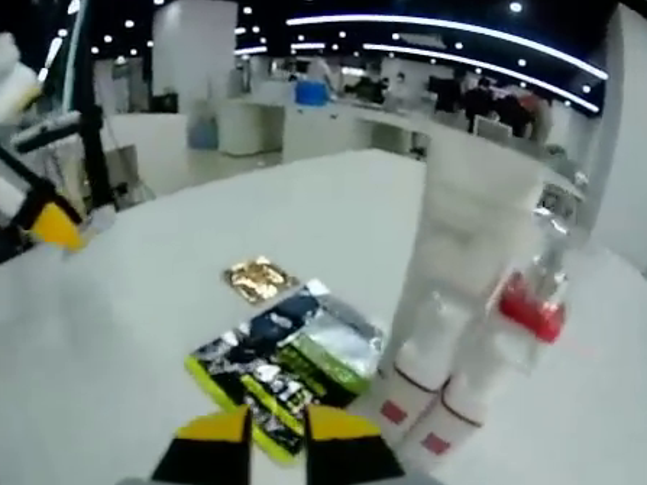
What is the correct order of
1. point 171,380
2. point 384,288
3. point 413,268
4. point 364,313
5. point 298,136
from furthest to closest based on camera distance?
1. point 298,136
2. point 384,288
3. point 364,313
4. point 171,380
5. point 413,268

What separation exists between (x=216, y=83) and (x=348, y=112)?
7.487ft

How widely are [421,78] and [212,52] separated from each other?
3.238m

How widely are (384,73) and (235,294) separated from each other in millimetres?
5175

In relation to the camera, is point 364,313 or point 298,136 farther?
point 298,136

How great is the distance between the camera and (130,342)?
0.216 metres

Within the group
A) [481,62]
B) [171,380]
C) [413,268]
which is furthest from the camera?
[481,62]

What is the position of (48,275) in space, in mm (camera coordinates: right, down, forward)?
(-353, 33, 270)

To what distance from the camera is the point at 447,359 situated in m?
0.123

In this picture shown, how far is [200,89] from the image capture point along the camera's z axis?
3860mm

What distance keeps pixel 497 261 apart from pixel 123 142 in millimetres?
2125

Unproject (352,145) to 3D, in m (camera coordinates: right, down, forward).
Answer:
(0.284, -0.900, 2.707)

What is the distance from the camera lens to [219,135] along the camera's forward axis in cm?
360.0

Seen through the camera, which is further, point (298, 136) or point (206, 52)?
point (206, 52)

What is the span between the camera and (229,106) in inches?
132.56

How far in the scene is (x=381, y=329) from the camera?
0.276 m

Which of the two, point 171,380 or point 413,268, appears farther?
point 171,380

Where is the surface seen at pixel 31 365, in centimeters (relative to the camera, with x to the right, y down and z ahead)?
(-26.2, 10.6, 15.9)

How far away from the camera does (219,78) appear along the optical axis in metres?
3.708

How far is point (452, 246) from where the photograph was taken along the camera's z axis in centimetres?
13.4

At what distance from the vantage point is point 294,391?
20.2 centimetres

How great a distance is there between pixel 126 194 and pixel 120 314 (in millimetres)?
1925

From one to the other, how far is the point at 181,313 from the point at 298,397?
0.463ft
